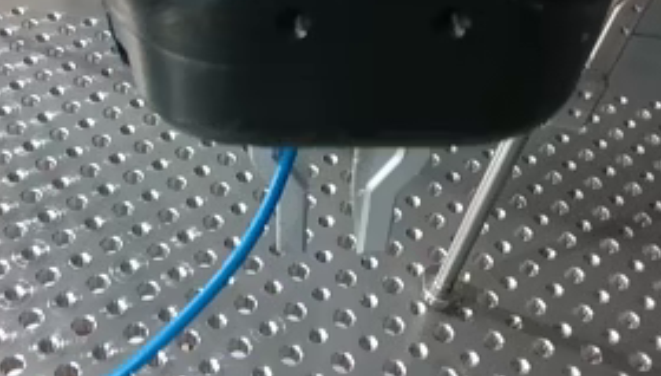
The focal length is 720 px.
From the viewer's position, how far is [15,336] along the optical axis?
0.856 feet

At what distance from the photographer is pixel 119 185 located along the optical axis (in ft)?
1.04

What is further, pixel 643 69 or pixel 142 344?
pixel 643 69

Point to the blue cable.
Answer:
(161, 341)

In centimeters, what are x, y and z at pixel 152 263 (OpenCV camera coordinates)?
(-7.4, 3.1, 29.3)

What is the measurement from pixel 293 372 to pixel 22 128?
0.583 feet

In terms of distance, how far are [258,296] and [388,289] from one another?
0.188 feet

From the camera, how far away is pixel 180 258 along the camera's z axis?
296 mm

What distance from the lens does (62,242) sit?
0.30 meters

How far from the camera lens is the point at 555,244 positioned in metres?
0.34

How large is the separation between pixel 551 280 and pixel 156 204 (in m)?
0.18

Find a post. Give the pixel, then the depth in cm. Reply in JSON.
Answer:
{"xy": [478, 211], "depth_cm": 26.4}

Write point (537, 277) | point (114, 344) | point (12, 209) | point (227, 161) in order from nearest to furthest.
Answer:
1. point (114, 344)
2. point (12, 209)
3. point (537, 277)
4. point (227, 161)

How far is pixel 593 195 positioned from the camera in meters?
0.36

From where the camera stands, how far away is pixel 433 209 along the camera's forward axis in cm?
33.9

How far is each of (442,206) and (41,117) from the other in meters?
0.20

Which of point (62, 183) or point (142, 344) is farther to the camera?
point (62, 183)

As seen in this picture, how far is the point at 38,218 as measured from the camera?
0.984 ft

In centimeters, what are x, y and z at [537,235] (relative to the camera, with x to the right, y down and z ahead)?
(9.5, 2.2, 33.9)
